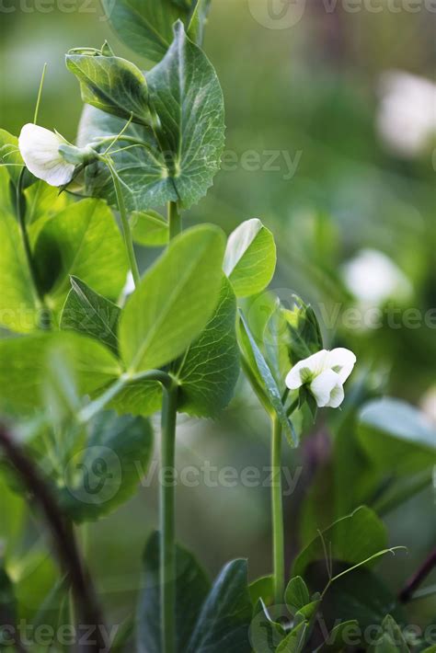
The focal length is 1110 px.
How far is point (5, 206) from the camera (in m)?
0.42
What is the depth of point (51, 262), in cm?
44.0
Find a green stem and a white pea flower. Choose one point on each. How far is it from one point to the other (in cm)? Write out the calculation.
Green stem: pixel (277, 511), depth ~ 40.1 cm
White pea flower: pixel (51, 154), depth ~ 37.2 cm
Offset across the image ~ 14.6 cm
Depth offset = 40.1 - 37.2 = 2.9 cm
Straight-line distance = sqrt(offset across the image**2 + depth offset**2) = sqrt(14.6**2 + 2.9**2) = 14.9 cm
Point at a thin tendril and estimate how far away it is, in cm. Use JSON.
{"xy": [40, 95], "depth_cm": 38.1}
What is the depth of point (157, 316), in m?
0.34
